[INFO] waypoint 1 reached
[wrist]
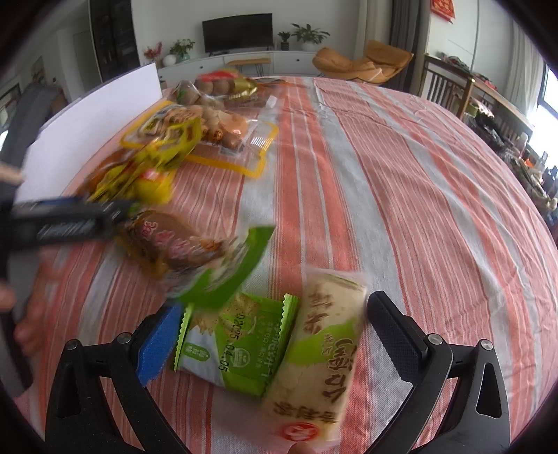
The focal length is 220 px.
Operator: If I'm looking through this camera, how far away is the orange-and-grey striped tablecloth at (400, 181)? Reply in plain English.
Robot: Around 17.4 cm.
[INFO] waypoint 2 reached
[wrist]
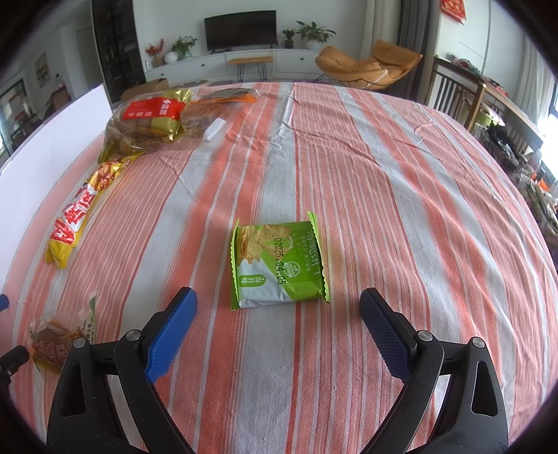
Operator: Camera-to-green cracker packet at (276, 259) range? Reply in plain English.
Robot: Maybe 11.9 cm.
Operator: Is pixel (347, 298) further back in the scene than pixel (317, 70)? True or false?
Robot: False
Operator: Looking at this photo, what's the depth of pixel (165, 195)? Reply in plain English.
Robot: The depth is 16.8 cm.
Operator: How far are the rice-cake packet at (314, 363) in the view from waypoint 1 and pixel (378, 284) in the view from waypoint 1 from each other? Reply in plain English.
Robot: About 6.4 cm, straight-line.
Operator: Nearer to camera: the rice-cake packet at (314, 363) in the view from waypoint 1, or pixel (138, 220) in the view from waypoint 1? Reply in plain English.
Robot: Closer: the rice-cake packet at (314, 363) in the view from waypoint 1
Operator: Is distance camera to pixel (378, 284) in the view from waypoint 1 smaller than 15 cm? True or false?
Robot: True
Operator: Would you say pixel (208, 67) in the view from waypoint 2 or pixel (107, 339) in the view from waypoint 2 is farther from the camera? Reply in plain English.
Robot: Pixel (208, 67) in the view from waypoint 2 lies farther out.
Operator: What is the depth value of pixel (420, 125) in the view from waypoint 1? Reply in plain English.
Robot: The depth is 27.2 cm.
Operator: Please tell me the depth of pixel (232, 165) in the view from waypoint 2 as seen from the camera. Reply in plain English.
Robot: 18.7 cm or so.
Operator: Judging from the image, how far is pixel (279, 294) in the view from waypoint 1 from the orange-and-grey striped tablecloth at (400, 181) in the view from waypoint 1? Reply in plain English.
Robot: 15.2 cm or so.
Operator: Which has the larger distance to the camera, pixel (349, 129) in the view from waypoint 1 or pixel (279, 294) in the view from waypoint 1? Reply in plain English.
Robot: Pixel (349, 129) in the view from waypoint 1, I'd say.
